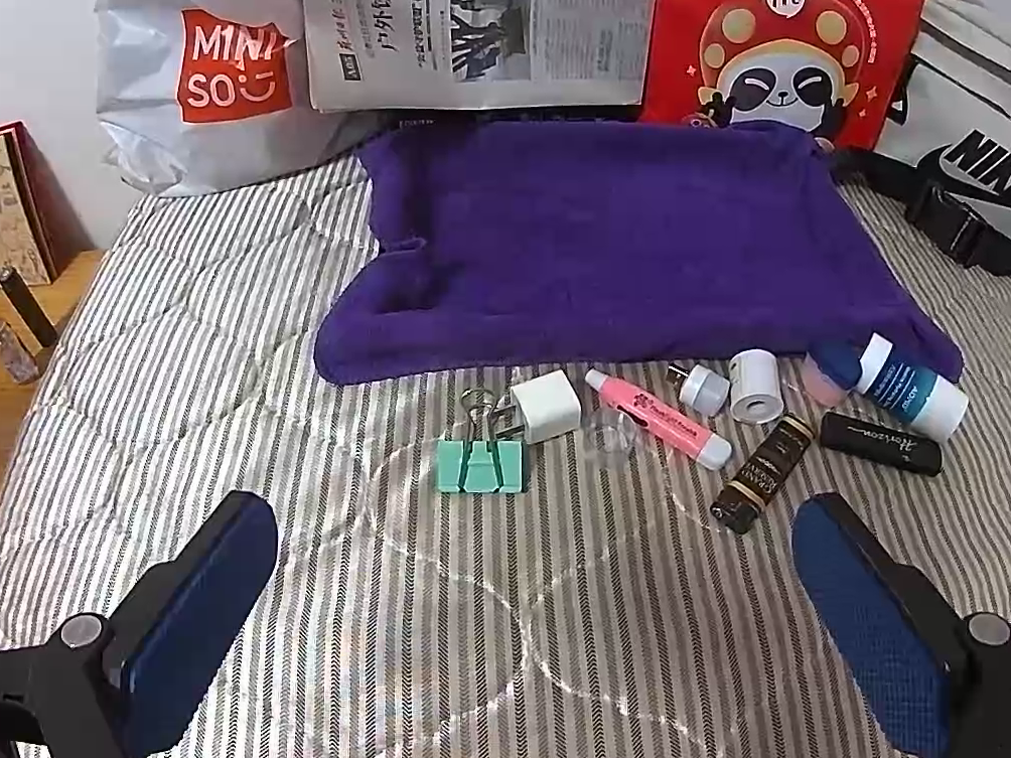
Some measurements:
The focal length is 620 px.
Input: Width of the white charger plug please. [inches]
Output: ~1.2 inches
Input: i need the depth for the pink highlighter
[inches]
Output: ~12.5 inches
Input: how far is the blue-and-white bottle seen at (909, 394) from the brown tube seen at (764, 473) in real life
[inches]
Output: ~4.2 inches
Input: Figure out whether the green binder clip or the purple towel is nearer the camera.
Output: the green binder clip
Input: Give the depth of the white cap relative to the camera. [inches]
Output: ~12.4 inches
